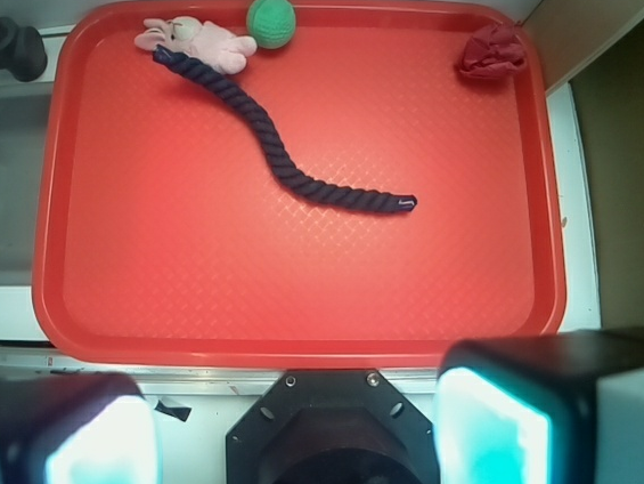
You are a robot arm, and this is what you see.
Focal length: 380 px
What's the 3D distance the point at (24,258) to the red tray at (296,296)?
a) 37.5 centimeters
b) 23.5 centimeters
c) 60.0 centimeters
b
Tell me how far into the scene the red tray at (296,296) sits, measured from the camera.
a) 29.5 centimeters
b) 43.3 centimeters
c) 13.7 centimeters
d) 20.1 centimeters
a
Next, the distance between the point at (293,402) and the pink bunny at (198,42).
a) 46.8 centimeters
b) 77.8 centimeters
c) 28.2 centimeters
c
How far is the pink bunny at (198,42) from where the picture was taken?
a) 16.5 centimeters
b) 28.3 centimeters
b
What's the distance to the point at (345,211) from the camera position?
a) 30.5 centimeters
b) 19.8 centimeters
a
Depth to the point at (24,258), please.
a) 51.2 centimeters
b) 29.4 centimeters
b
